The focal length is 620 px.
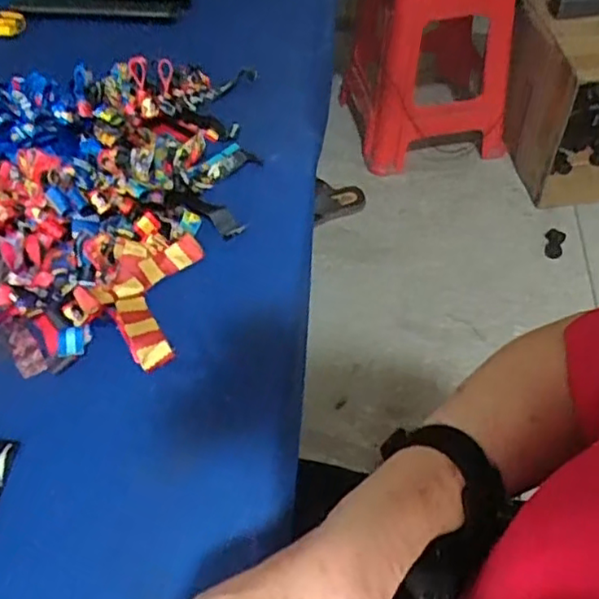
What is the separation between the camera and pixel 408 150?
1676mm

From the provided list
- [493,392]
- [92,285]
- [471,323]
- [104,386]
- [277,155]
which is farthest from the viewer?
[471,323]

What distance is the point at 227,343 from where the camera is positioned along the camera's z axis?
1.742ft

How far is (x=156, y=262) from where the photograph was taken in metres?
0.569

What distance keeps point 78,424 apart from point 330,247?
1120 millimetres

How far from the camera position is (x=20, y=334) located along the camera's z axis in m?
0.532

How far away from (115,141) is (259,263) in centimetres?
20.7

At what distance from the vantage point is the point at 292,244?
0.607 metres

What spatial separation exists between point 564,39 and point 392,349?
758mm

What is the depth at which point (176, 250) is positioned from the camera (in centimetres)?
57.4

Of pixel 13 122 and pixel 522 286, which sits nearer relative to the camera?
pixel 13 122

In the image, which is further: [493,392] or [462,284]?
[462,284]

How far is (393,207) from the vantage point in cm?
163.6

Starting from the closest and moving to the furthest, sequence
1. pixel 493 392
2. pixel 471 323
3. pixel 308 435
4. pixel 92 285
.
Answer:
pixel 493 392 < pixel 92 285 < pixel 308 435 < pixel 471 323

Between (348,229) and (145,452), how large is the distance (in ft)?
3.943

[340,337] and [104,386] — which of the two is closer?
[104,386]

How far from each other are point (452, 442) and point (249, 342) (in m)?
0.227

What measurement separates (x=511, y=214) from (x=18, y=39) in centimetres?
118.9

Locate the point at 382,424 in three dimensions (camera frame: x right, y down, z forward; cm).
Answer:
(17.3, 26.0, 130.0)

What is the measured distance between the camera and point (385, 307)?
4.593ft

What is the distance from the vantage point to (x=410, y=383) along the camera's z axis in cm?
134.8

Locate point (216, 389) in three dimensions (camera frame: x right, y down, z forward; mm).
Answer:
(-66, 72, 506)

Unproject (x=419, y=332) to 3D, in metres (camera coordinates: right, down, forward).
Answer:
(0.270, 0.074, 1.388)
